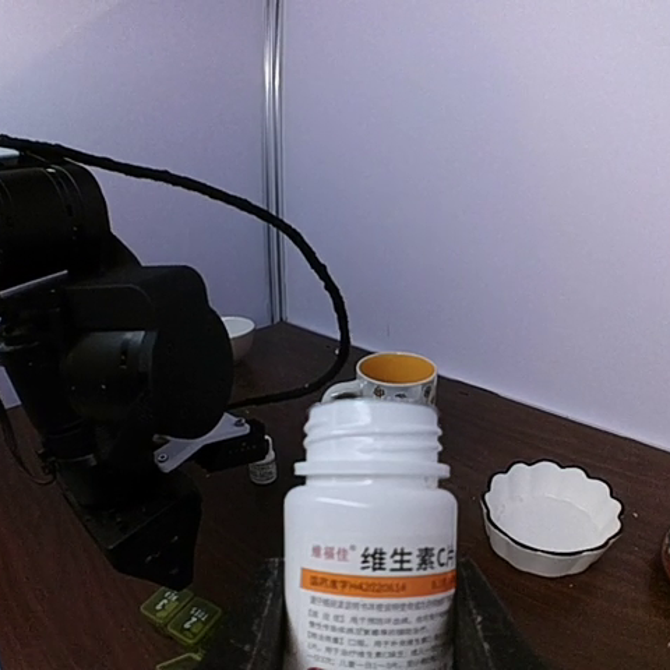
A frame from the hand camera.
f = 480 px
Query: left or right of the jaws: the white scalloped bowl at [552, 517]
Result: right
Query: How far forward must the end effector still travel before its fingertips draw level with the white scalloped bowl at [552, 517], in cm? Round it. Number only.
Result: 25
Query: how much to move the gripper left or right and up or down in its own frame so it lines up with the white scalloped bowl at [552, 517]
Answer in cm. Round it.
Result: right: 18, down: 25
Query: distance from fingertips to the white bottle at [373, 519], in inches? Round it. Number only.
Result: 1
